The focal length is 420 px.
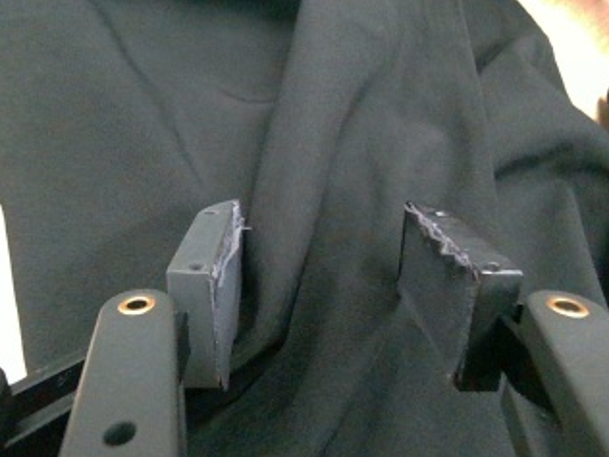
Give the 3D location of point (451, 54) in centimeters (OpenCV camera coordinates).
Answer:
(6.8, -8.1, 19.9)

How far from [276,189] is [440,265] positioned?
63mm

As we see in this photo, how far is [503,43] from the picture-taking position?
222 millimetres

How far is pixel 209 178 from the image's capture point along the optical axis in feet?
0.473

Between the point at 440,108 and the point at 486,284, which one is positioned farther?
the point at 440,108

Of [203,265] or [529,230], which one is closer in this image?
[203,265]

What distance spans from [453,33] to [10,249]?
0.202 meters

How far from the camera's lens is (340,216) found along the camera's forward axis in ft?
0.517

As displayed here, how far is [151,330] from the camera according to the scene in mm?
65

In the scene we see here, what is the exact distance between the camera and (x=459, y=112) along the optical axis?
0.190 meters

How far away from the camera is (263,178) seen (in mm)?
141

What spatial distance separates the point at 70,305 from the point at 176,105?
8.3 cm

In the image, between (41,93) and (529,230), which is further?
(529,230)

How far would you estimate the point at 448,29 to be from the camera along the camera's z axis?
202 millimetres

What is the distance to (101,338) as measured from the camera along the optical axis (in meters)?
0.063

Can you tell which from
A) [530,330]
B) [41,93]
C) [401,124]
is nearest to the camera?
[530,330]

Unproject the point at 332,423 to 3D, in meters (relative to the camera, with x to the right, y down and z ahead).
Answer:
(0.008, 0.054, 0.117)

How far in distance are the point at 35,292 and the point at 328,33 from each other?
5.42 inches

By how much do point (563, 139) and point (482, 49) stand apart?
60 mm

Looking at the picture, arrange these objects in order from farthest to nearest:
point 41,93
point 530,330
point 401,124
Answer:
point 401,124 > point 41,93 > point 530,330

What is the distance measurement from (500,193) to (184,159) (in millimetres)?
141

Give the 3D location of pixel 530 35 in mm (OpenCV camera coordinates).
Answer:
(119, -102, 226)

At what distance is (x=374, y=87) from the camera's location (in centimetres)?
18.1
